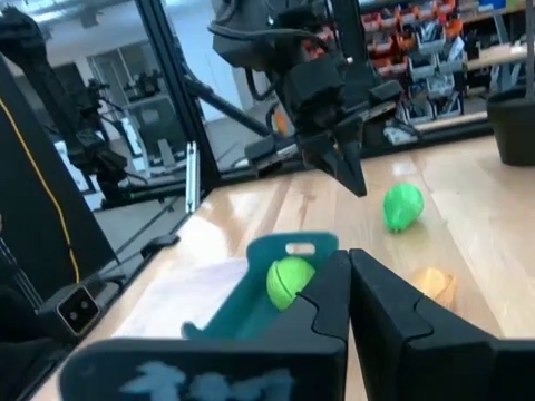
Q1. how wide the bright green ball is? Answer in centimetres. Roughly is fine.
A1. 5

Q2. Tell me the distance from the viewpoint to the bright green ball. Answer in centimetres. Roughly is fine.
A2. 44

